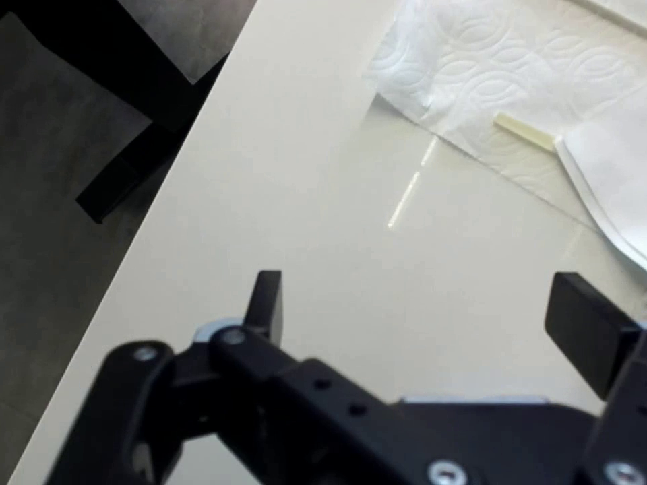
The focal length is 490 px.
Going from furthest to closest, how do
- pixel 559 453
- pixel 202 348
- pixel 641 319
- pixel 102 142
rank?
pixel 102 142 > pixel 641 319 > pixel 202 348 > pixel 559 453

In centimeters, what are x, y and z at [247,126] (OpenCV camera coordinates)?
(-5.2, -8.0, 33.9)

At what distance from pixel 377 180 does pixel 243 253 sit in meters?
0.104

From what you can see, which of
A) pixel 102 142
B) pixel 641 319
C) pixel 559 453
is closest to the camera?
pixel 559 453

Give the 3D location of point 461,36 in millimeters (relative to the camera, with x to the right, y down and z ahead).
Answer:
(94, -140, 337)

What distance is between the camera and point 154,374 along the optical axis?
3.94 inches

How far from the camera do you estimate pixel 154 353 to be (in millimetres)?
106

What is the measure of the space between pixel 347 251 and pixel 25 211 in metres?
1.164

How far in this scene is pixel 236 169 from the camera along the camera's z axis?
33.9 centimetres

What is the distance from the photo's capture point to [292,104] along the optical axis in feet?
1.111

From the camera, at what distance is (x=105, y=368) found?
0.102m

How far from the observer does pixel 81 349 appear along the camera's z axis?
34.0 centimetres

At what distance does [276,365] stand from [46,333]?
51.89 inches

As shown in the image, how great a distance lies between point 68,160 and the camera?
3.992 ft

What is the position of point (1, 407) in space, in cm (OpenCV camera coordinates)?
(-79.8, 41.0, 121.9)

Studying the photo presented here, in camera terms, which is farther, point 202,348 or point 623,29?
point 623,29

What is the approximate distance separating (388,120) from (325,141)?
45 mm

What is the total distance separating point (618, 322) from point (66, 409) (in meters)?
0.345

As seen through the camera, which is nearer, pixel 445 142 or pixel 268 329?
pixel 268 329

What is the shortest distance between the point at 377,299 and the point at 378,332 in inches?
0.89

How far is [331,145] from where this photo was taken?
0.338m

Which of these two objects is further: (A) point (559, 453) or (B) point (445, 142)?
(B) point (445, 142)

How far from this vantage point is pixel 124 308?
34.0cm
